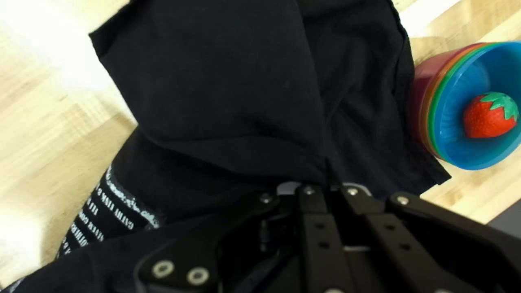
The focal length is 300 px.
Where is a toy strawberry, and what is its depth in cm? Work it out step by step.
Pixel: (486, 117)
Edges: (486, 93), (494, 137)
Span in pixels = √((494 - 486)² + (137 - 93)²) = 45 px
Physical span ≈ 4.7 cm
Distance = focal length × physical span / span in pixels = 300 × 4.7 / 45 = 31.3 cm
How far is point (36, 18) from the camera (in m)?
0.226
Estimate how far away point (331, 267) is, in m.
0.076
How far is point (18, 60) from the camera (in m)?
0.231
